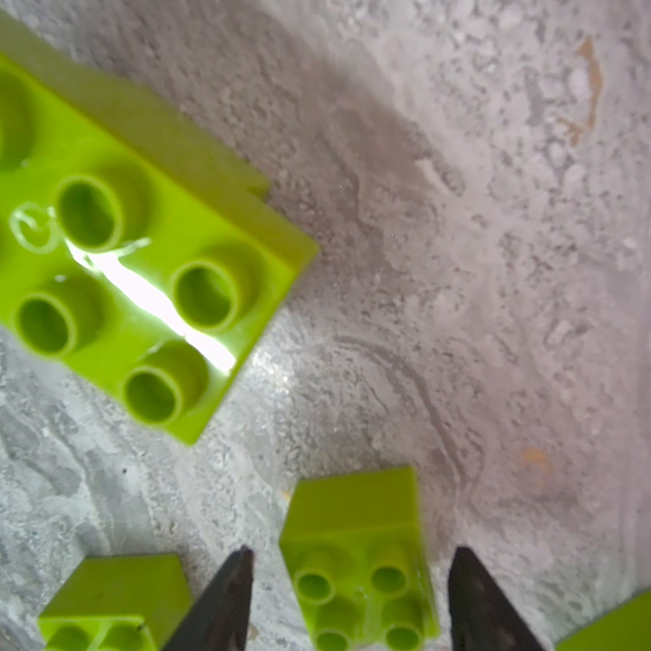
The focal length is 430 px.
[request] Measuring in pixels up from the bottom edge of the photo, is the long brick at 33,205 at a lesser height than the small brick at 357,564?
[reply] no
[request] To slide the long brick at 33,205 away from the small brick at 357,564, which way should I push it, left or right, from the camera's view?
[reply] left
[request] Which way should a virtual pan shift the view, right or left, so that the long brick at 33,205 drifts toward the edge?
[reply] right
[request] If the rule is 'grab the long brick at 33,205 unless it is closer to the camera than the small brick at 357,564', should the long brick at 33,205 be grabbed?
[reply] no
